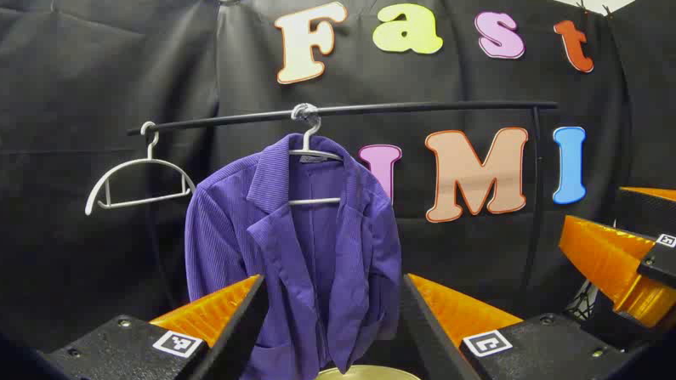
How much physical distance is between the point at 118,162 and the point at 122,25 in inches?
16.61

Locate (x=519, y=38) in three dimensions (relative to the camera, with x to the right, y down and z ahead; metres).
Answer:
(0.630, -0.551, 0.630)

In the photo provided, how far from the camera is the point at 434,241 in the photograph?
0.743m

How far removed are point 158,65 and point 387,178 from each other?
0.762m

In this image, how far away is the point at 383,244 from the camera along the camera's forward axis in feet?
1.663

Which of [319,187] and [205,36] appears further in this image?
[205,36]

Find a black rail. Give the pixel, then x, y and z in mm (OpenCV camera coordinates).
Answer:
(386, 109), at (81, -151, 427)

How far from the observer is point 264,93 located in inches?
31.32

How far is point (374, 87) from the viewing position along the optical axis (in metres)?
0.723

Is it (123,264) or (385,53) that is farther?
(385,53)

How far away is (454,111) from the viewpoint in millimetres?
687

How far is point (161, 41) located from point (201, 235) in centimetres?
69.1

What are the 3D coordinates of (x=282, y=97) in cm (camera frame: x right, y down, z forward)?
(-17.3, -32.4, 78.5)

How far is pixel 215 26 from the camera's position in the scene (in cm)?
77.1

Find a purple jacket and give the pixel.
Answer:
[303,252]

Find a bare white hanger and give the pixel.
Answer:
(140, 179)

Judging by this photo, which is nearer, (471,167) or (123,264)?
(123,264)

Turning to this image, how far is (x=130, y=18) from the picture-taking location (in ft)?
1.407

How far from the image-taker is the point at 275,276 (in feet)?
1.264

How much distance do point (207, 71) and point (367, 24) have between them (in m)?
0.574
